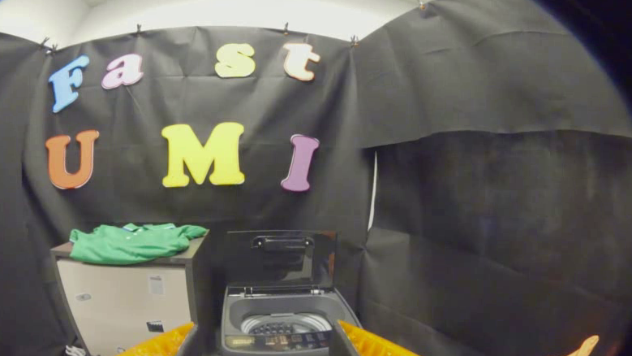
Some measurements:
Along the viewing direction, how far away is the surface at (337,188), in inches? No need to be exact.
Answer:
~50 in.
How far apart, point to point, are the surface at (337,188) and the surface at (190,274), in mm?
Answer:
~896 mm.
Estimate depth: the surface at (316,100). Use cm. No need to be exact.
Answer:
~125 cm.
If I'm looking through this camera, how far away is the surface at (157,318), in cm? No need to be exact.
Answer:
~45 cm.
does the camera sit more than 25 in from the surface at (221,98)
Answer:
Yes.
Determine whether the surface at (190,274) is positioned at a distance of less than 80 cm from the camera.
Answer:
Yes.
